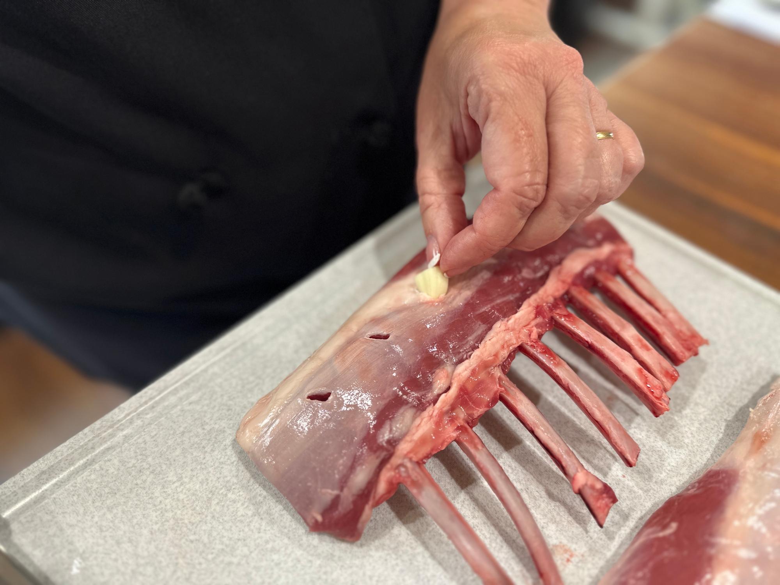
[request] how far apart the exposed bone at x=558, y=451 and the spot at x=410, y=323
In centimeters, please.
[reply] 8.2
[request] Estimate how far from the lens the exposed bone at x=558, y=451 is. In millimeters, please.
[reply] 291
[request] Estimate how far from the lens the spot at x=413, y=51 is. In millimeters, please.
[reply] 419
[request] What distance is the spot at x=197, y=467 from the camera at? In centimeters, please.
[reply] 31.4
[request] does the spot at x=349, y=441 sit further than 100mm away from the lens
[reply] Yes
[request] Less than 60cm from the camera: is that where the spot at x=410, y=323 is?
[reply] Yes
